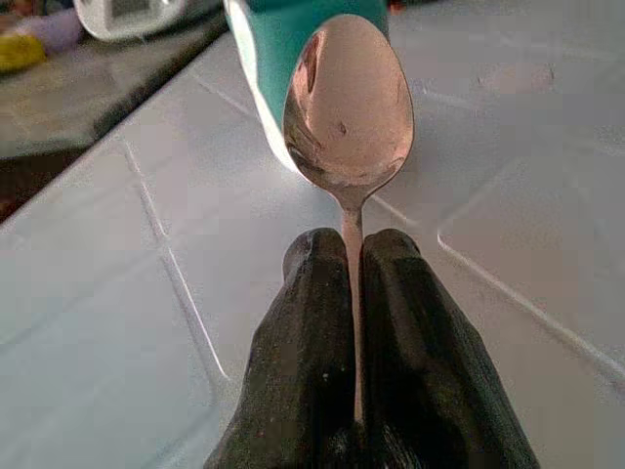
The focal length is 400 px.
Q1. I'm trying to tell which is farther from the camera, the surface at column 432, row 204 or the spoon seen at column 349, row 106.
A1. The surface at column 432, row 204

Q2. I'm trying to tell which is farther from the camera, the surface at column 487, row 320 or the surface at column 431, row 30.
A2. The surface at column 431, row 30

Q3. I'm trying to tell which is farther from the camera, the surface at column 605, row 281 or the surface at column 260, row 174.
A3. The surface at column 260, row 174

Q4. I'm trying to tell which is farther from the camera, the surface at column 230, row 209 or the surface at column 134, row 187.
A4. The surface at column 134, row 187

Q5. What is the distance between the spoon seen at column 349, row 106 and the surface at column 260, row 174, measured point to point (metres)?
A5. 0.143 m

